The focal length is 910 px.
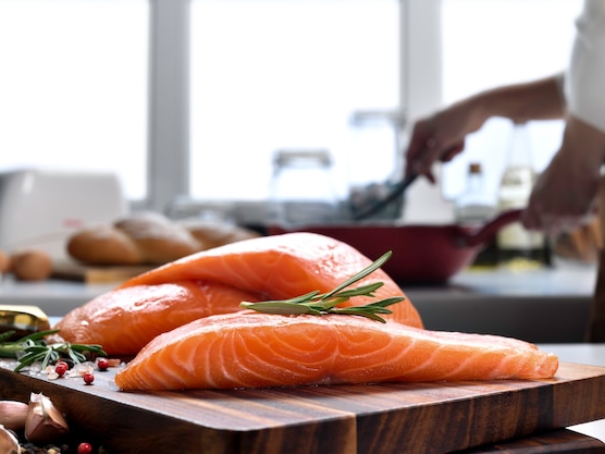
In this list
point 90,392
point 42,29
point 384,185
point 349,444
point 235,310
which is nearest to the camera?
point 349,444

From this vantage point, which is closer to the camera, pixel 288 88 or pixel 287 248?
pixel 287 248

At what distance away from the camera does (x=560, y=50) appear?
11.8 feet

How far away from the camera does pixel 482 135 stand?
2.98 meters

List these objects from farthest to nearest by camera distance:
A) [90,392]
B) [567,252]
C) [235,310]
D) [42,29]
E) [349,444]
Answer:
1. [42,29]
2. [567,252]
3. [235,310]
4. [90,392]
5. [349,444]

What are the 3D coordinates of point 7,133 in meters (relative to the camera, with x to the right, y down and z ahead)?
(-1.14, -0.36, 3.50)

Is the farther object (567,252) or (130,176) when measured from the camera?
(130,176)

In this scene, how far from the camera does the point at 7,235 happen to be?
7.86 ft

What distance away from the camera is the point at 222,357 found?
0.48 metres

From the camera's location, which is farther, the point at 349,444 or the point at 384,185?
the point at 384,185

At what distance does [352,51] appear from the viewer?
3.60 meters

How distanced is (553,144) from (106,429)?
2765 millimetres

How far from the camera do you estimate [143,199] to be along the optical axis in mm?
3618

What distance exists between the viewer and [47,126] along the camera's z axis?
353 centimetres

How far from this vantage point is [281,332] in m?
0.49

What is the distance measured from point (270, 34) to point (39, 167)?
1.39m

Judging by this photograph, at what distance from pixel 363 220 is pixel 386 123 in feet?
0.90

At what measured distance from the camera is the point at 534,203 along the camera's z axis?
1516 mm

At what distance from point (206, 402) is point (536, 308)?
1139mm

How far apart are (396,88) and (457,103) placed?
197 centimetres

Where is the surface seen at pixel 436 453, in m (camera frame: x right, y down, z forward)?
(0.07, 0.11, 0.45)

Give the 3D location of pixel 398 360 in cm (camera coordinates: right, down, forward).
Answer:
(5, 8, 51)

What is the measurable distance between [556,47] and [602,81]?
8.02ft
